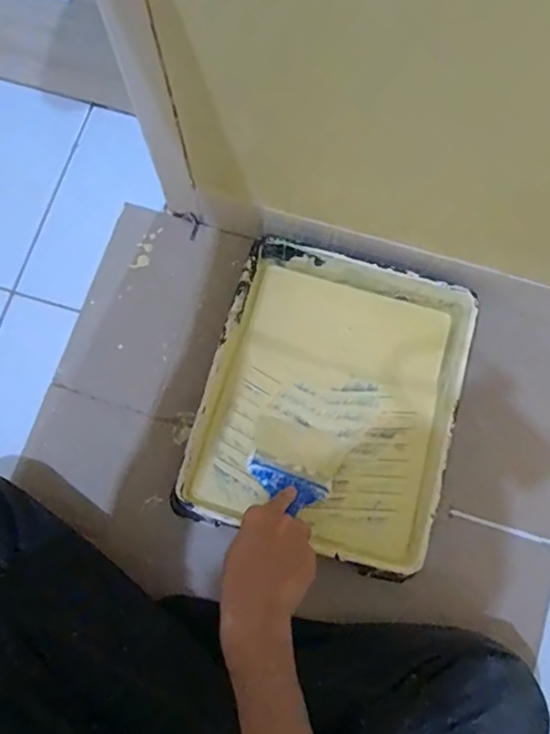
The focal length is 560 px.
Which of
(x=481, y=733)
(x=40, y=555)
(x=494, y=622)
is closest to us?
(x=481, y=733)

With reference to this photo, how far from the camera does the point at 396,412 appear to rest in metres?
0.677

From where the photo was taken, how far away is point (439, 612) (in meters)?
0.655

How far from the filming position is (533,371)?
2.332ft

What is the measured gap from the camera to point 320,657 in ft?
1.920

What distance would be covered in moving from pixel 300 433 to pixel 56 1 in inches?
29.26

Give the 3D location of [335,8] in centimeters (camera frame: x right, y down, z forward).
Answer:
(5.3, -31.5, 49.2)

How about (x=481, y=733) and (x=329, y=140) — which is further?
(x=329, y=140)

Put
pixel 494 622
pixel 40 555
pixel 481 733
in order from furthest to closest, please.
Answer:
1. pixel 494 622
2. pixel 40 555
3. pixel 481 733

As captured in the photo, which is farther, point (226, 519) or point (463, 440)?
point (463, 440)

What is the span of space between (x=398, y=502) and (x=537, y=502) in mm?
184

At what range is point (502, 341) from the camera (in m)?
0.704

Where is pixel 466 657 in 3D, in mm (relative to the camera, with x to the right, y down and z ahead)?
(184, 278, 537)

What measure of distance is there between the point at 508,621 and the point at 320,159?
22.36 inches

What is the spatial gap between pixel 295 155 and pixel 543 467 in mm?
477

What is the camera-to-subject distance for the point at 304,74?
536mm

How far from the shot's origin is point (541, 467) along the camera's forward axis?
0.690 metres

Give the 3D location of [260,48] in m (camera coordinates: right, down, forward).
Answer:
(-0.013, -0.283, 0.497)

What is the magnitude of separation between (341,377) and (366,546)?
19.9cm

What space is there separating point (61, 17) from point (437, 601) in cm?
97.5

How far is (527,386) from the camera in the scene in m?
0.705

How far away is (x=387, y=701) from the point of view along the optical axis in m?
0.532

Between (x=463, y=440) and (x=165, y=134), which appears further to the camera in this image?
(x=463, y=440)
